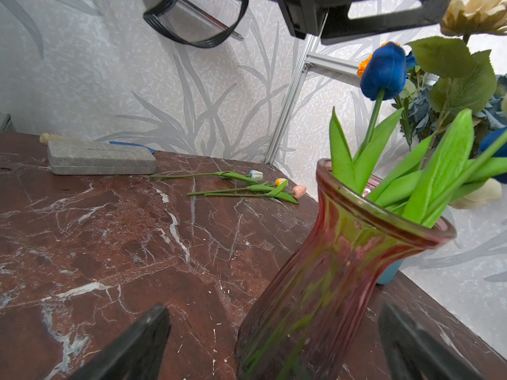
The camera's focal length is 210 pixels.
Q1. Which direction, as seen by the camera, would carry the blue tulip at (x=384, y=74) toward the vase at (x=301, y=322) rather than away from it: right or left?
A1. left

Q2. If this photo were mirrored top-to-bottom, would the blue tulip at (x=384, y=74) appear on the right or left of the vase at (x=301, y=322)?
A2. right

